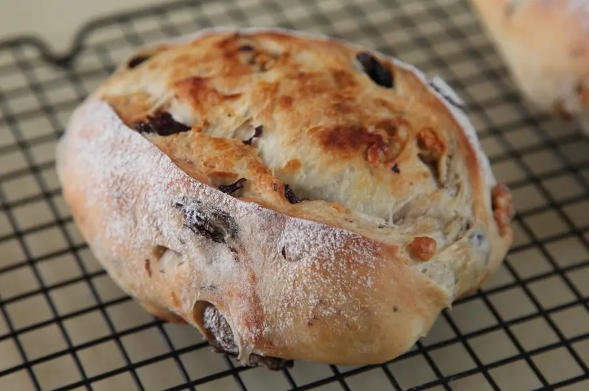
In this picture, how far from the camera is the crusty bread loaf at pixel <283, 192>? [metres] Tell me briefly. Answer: Looks like 0.362 metres.
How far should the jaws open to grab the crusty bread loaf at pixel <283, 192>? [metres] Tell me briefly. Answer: Probably around 0.108 metres.
